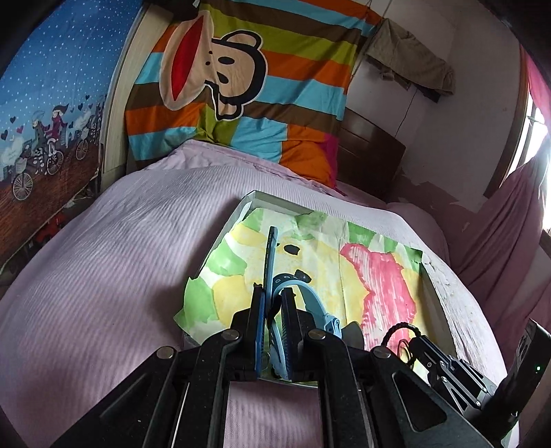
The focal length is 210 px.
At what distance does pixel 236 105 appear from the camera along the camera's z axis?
1035 millimetres

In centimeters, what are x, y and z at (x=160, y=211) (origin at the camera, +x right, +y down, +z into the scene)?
(-13.6, -3.6, 23.2)

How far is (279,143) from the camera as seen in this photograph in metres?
1.064

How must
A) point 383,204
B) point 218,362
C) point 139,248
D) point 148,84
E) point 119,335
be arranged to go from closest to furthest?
point 218,362
point 119,335
point 139,248
point 148,84
point 383,204

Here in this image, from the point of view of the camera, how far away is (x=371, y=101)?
4.019ft

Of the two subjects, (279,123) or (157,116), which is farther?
(279,123)

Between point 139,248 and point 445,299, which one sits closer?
point 139,248

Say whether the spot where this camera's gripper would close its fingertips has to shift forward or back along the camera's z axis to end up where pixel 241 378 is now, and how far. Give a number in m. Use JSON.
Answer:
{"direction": "back", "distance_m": 0.066}

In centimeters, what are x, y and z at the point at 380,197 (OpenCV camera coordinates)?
(90.7, -35.6, 159.9)

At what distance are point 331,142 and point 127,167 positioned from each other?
132.7 centimetres

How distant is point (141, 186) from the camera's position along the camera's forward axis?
31.4 centimetres

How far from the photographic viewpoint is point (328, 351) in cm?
6.7

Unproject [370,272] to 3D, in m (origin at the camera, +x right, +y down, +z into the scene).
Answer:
(0.155, 0.051, 0.308)

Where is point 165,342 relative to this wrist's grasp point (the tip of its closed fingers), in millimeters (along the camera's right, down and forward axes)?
(-82, 43, 3)

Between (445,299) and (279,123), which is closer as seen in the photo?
(445,299)

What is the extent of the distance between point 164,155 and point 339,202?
94.0cm

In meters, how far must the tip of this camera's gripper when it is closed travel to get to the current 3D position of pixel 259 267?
0.119

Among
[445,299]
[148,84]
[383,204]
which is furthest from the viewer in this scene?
[383,204]

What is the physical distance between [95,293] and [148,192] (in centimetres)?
21.7

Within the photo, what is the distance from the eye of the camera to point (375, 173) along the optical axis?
1.495m

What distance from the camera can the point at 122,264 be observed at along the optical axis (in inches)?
5.98

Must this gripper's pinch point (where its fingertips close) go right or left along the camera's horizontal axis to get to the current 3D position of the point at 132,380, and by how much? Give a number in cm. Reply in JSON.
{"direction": "left", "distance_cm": 4.6}

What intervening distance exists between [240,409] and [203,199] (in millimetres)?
248

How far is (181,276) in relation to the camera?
177 millimetres

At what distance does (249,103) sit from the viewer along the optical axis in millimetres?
1054

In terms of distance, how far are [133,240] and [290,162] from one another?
1.005m

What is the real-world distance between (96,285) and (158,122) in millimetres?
1081
